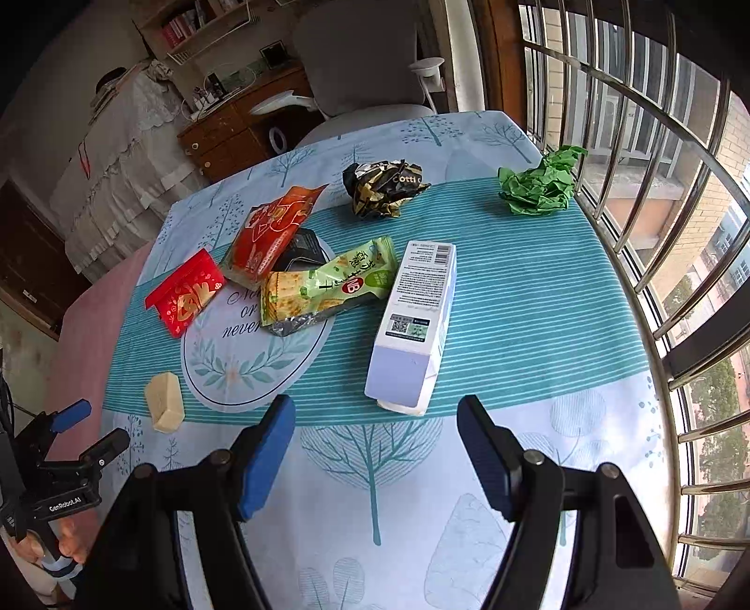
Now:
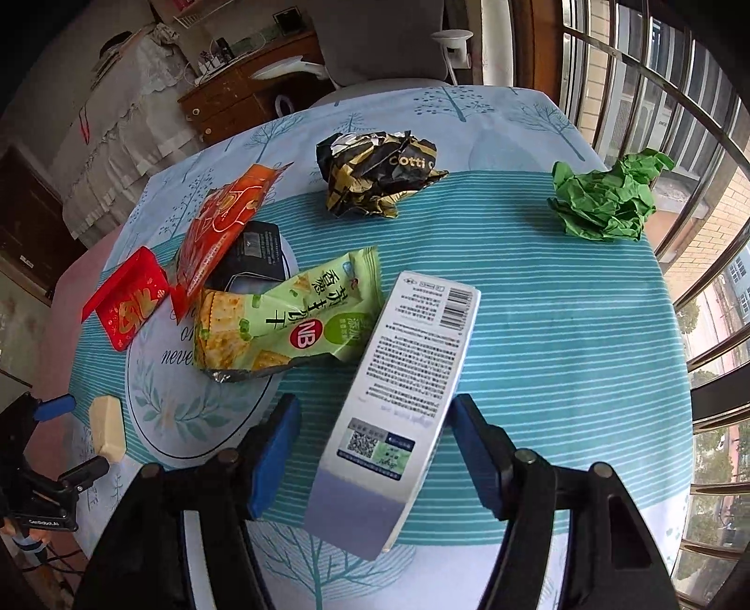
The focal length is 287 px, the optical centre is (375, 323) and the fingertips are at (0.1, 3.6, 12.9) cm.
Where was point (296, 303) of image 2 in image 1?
[338, 276]
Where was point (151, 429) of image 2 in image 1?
[214, 390]
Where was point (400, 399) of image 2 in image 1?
[417, 301]
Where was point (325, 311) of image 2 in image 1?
[361, 273]
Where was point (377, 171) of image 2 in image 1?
[386, 186]
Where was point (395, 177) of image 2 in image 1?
[398, 190]
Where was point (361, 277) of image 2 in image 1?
[383, 252]
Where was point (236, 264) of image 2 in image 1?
[291, 253]
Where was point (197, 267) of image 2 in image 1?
[263, 256]
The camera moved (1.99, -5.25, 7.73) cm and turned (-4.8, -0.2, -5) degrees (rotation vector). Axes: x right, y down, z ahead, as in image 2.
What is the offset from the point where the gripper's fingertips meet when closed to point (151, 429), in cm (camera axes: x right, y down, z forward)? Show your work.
Match in image 1: (214, 390)
Lens distortion: too large to triangulate
Depth ~ 16.1 cm
Right of the camera ~ -17.4 cm
Down from the camera ~ 8.3 cm
From the fingertips = (right, down, depth) - fingertips = (-17.4, 8.3, 16.1) - (0.1, 3.6, 12.9) = (-17.5, 4.7, 3.2) cm
Is that point where the fingertips would close? no
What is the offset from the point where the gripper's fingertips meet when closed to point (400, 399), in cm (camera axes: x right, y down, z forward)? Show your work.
Match in image 1: (417, 301)
Lens distortion: small
Without the rotation = (417, 301) rotated by (4.8, 0.2, 5) degrees = (421, 280)
Shift in y = 280 - 399 = -119 px
Pixels from centre = 280 - 323 = -43 px
Depth = (focal length * move down - pixels from centre * move ahead) / shift = (287 * (-5.25) - (-43) * 7.73) / (-119) = (-1506.75 - (-332.39)) / (-119) = -1174.36 / (-119) = 9.9 cm
Right of the camera = (x - centre x) * depth / focal length = (400 - 375) * 9.9 / 287 = 0.9 cm
Down from the camera = (y - centre y) * depth / focal length = (399 - 323) * 9.9 / 287 = 2.6 cm
From the fingertips = (right, down, depth) - fingertips = (0.9, 2.6, 9.9) - (0.1, 3.6, 12.9) = (0.8, -1.0, -3.0) cm
Is that point where the fingertips would close? maybe
